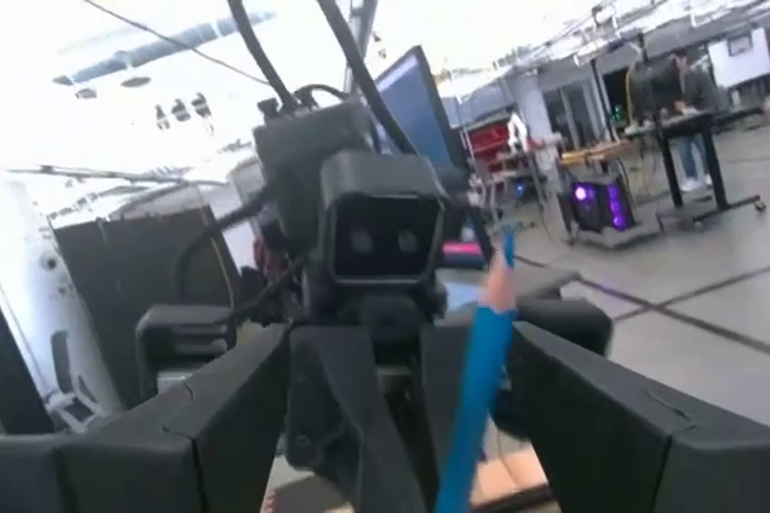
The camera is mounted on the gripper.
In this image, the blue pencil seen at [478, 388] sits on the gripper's right.
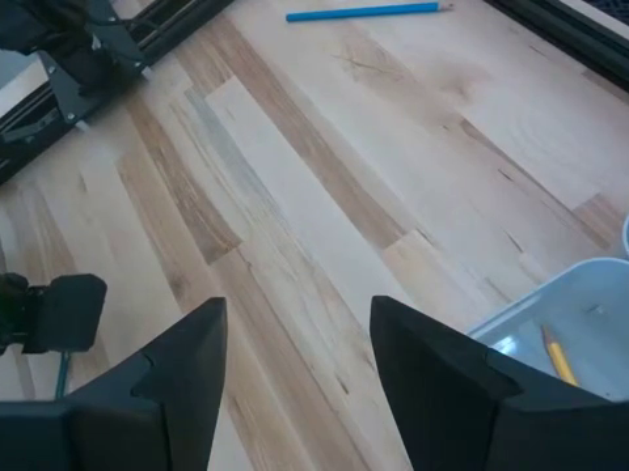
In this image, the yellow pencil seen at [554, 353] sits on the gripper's right.
